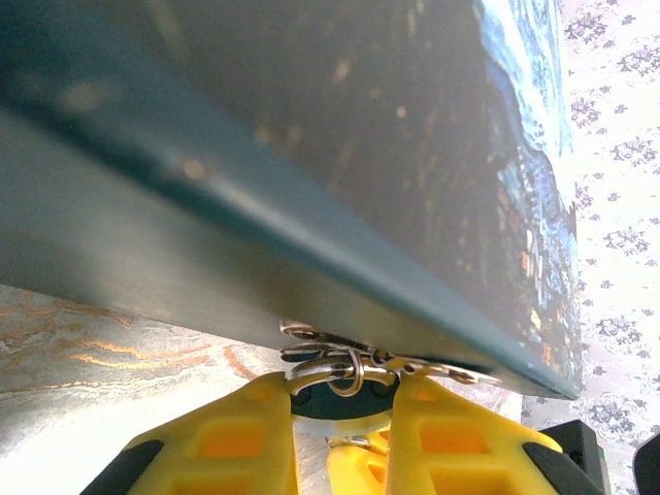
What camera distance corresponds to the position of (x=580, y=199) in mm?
554

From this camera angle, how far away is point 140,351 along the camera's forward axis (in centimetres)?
10.8

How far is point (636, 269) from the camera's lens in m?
0.515

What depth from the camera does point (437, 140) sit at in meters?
0.058

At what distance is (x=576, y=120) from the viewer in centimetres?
55.8

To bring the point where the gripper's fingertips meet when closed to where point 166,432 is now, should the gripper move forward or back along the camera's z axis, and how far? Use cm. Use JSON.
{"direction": "back", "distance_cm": 2.7}

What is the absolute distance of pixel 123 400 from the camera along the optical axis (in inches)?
4.14

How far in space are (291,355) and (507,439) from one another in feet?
0.140

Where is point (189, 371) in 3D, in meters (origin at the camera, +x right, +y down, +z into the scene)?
(-0.044, 0.037, 0.120)

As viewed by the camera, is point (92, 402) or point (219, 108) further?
point (92, 402)

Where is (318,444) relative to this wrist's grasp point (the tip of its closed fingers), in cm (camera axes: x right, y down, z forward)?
(-0.9, 5.0, 8.0)

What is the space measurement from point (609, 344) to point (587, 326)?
34 mm

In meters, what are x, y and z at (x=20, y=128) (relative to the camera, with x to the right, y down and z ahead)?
(-0.021, -0.008, 0.026)

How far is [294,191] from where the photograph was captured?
0.035m

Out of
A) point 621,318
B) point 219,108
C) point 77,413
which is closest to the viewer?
point 219,108

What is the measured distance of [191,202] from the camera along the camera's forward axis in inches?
1.24

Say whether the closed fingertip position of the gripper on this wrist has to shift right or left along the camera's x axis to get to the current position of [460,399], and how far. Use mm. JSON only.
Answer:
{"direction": "right", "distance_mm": 23}

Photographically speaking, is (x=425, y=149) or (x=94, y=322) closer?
(x=425, y=149)

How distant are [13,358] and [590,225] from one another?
0.623 m

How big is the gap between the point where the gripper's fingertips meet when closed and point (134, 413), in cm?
5.8

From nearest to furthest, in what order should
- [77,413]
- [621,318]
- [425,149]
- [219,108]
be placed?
[219,108], [425,149], [77,413], [621,318]

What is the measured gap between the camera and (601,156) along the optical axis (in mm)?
541

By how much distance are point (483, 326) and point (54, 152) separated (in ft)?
0.187

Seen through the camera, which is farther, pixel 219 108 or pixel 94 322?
pixel 94 322

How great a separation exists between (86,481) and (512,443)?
100mm

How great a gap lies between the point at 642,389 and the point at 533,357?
0.576 meters

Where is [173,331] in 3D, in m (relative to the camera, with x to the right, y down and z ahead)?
(-0.046, 0.024, 0.116)
